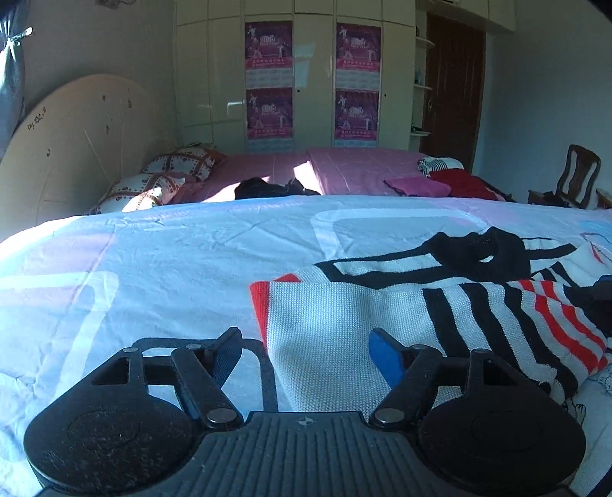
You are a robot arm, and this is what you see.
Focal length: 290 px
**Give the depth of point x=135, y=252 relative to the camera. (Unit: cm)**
about 29 centimeters

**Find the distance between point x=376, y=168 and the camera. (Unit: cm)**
about 143 centimeters

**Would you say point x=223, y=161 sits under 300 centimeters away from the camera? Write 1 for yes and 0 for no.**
1

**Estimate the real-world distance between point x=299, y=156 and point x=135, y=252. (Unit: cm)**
about 174 centimeters

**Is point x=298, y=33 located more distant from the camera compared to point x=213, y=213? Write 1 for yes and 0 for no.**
1

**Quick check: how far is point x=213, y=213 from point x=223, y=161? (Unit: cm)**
about 160 centimeters

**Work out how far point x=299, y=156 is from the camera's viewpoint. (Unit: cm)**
about 187 centimeters

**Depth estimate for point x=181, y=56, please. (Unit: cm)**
about 178 centimeters

